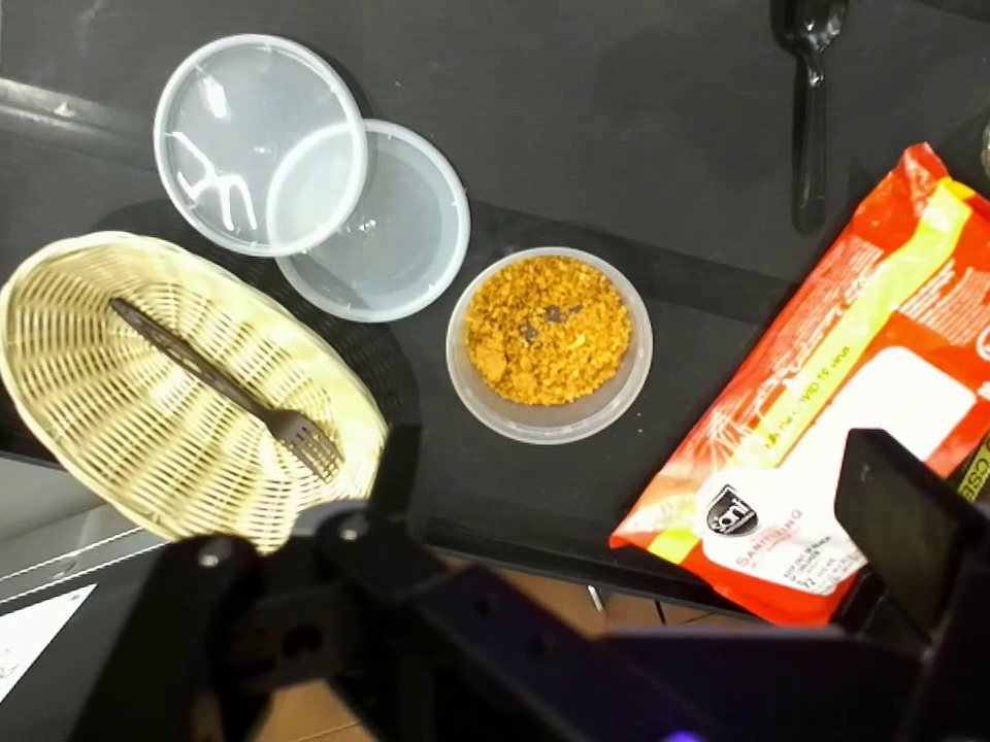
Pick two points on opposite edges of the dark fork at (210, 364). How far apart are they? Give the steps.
Physical span ≈ 15.4 cm
Endpoints: (140, 308), (333, 463)
Apparent span = √((333 - 140)² + (463 - 308)²) = 248 px
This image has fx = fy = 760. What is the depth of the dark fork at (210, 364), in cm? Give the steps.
Distance from the camera = focal length · physical span / apparent span = 760 · 15.4 / 248 = 47.2 cm
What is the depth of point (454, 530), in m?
0.525
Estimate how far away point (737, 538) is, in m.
0.466
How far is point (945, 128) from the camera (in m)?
0.429
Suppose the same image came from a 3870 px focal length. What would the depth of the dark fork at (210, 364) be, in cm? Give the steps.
Distance from the camera = focal length · physical span / apparent span = 3870 · 15.4 / 248 = 240.3 cm
